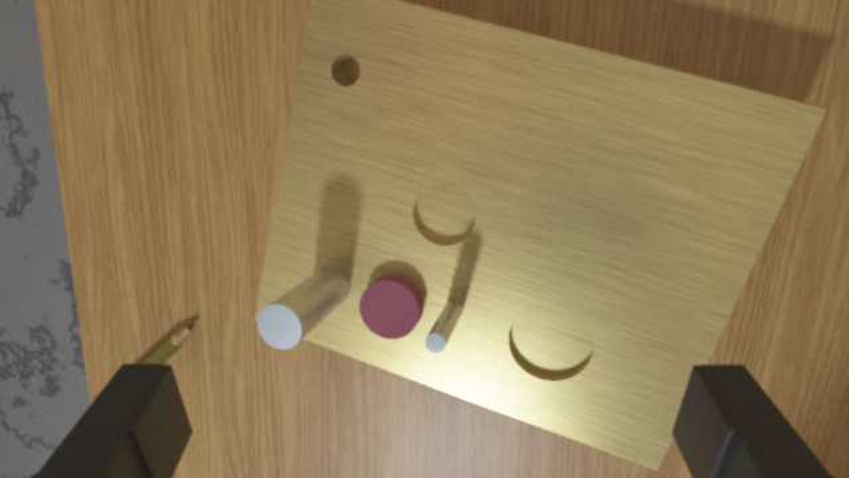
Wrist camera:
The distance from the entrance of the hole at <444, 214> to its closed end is 0.2 inches.
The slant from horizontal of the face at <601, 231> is 0°.
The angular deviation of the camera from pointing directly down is 20°.
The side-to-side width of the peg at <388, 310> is 1.1 inches.
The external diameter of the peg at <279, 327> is 0.7 inches.
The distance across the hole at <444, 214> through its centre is 1.1 inches.
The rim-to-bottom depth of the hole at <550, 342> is 0.2 inches.
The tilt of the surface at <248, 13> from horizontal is 0°.
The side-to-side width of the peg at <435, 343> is 0.3 inches.
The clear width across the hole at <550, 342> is 1.5 inches.
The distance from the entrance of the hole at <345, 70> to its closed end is 0.6 inches.
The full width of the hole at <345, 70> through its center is 0.5 inches.
